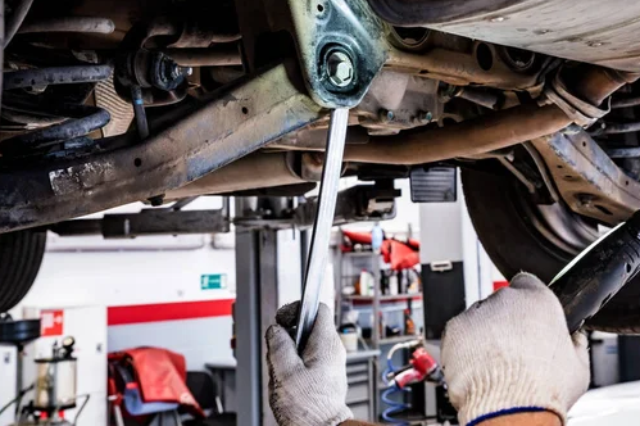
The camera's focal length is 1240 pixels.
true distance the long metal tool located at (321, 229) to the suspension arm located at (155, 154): 0.23m
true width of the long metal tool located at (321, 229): 0.02m
